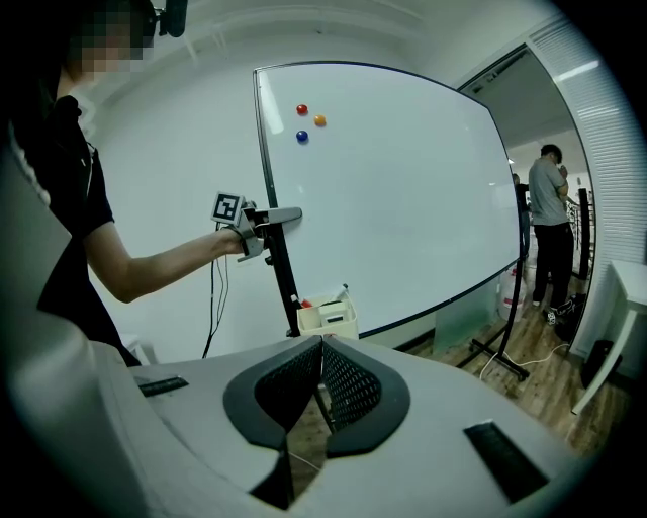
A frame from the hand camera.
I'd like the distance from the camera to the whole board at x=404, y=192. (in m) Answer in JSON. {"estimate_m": 0.338}
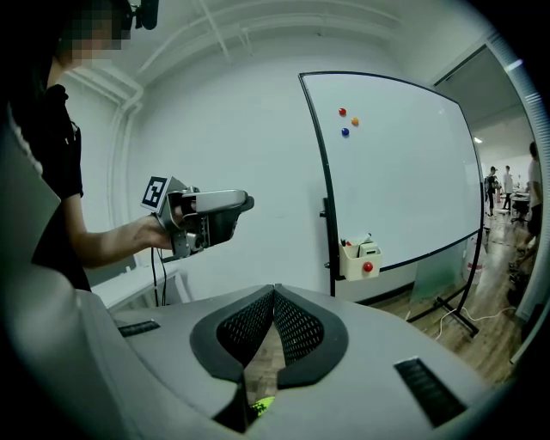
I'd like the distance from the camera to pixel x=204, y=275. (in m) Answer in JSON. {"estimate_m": 1.030}
